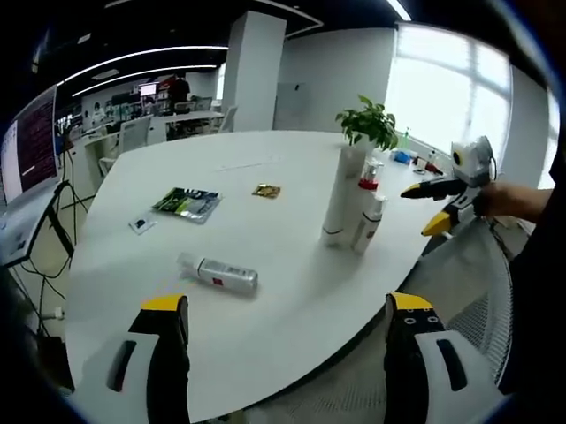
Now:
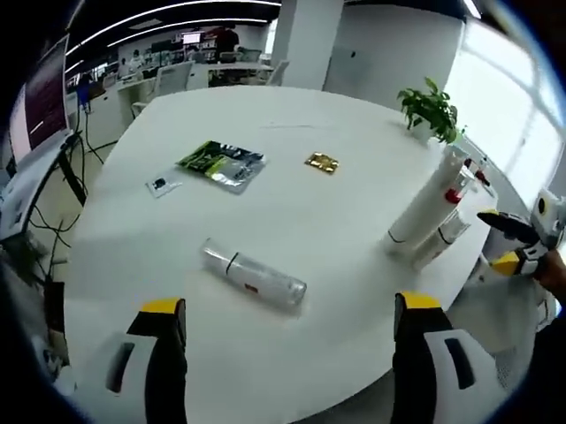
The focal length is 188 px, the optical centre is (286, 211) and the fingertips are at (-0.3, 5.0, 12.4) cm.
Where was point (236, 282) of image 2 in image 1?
[206, 280]
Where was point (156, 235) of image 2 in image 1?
[143, 259]
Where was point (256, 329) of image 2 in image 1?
[225, 312]
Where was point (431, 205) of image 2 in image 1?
[347, 195]
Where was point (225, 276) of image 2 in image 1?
[198, 276]
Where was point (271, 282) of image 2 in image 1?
[231, 274]
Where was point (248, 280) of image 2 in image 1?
[214, 275]
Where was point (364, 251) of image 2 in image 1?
[307, 247]
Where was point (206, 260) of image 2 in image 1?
[182, 268]
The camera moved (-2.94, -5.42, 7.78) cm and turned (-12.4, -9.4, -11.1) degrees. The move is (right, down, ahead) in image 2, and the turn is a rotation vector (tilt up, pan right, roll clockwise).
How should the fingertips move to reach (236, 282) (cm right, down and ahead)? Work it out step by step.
In image 1: (206, 280)
Lens distortion: significant, but it mostly cancels in the depth
With the camera's turn undone = (206, 280) rotated by (12.4, 9.4, 11.1) degrees = (236, 222)
Disparity in y = 222 - 282 = -60 px
Pixels from centre = 222 - 211 = 11 px
Depth = (focal length × move down - pixels from centre × move ahead) / disparity = (188 × (-5.42) - 11 × 7.78) / (-60) = (-1018.96 - 85.58) / (-60) = -1104.54 / (-60) = 18.4 cm
Right of the camera ≈ -5.4 cm
Down from the camera ≈ 7.5 cm
From the fingertips = (right, down, depth) - fingertips = (-5.4, 7.5, 18.4) - (-0.3, 5.0, 12.4) = (-5.1, 2.5, 6.0) cm
Would closing now pinch that exact spot? no
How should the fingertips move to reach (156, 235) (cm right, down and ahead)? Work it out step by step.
In image 1: (143, 259)
Lens distortion: significant, but it mostly cancels in the depth
With the camera's turn undone = (143, 259) rotated by (12.4, 9.4, 11.1) degrees = (186, 193)
Disparity in y = 193 - 235 = -42 px
Pixels from centre = 193 - 211 = -18 px
Depth = (focal length × move down - pixels from centre × move ahead) / disparity = (188 × (-5.42) - (-18) × 7.78) / (-42) = (-1018.96 - (-140.04)) / (-42) = -878.92 / (-42) = 20.9 cm
Right of the camera ≈ -17.6 cm
Down from the camera ≈ 3.2 cm
From the fingertips = (right, down, depth) - fingertips = (-17.6, 3.2, 20.9) - (-0.3, 5.0, 12.4) = (-17.3, -1.8, 8.5) cm
Would closing now pinch that exact spot? no
